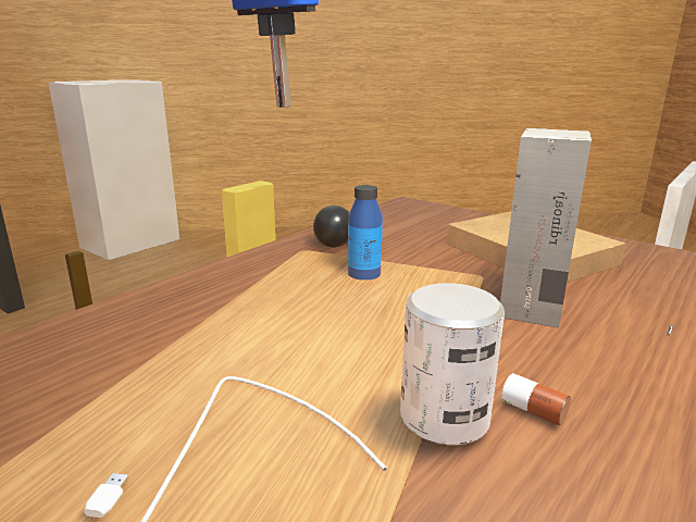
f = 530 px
Depth check: is the surface at (653, 502) in front of the bottle near (364, 234) from the camera's point of view? Yes or no? yes
Depth check: is the surface at (125, 436) in front of the plug near (106, 496) from the camera's point of view? Yes or no? no
Depth check: is the surface at (527, 372) in front of the battery near (536, 398) from the camera's point of view? Yes or no? no
